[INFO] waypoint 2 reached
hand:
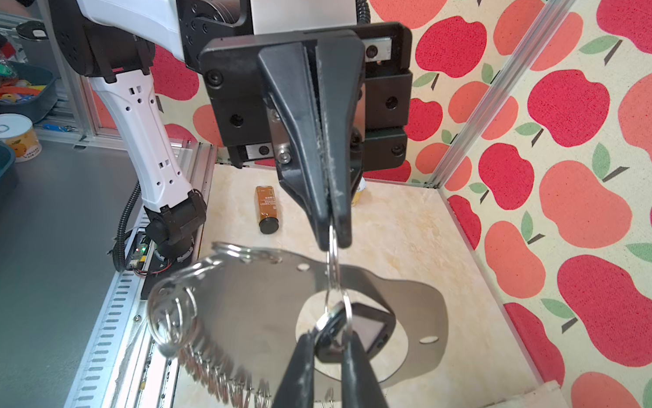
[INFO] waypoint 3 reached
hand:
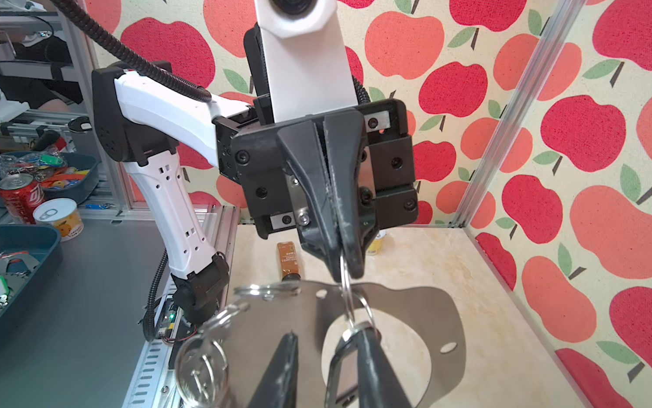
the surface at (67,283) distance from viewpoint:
61.9 centimeters.
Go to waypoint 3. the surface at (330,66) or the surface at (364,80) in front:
The surface at (330,66).
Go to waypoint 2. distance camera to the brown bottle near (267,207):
67.8 centimeters.
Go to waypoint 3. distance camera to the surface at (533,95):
74.6 centimeters.
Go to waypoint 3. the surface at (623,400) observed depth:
57.7 centimeters.
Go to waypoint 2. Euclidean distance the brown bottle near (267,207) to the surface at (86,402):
40.4 centimeters.
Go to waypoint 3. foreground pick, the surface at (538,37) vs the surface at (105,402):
The surface at (105,402).
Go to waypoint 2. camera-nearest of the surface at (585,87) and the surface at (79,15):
The surface at (79,15).
